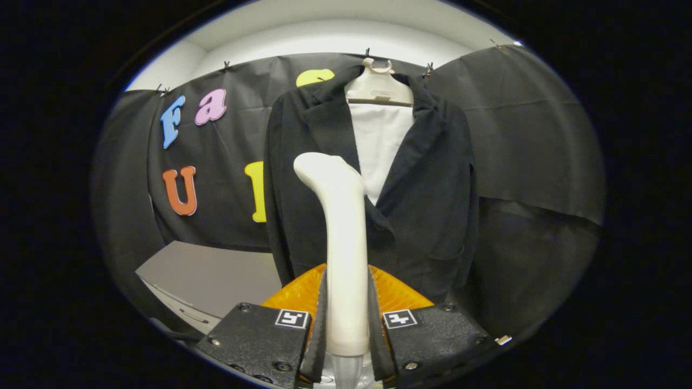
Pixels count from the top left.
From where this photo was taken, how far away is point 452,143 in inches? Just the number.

11.4

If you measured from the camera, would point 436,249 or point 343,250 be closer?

point 343,250

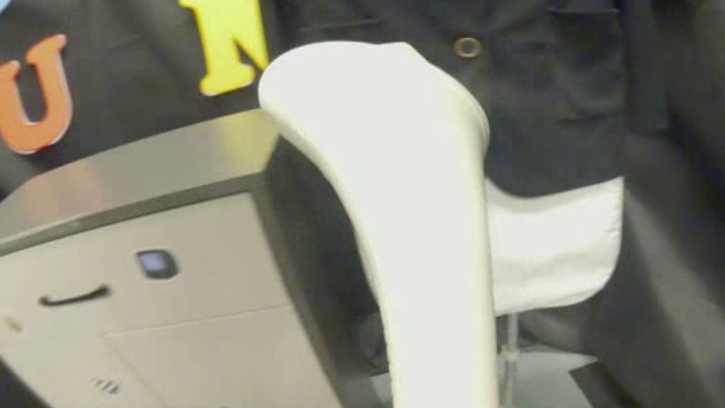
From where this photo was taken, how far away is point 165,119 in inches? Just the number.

36.8

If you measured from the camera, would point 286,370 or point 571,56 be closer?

point 571,56

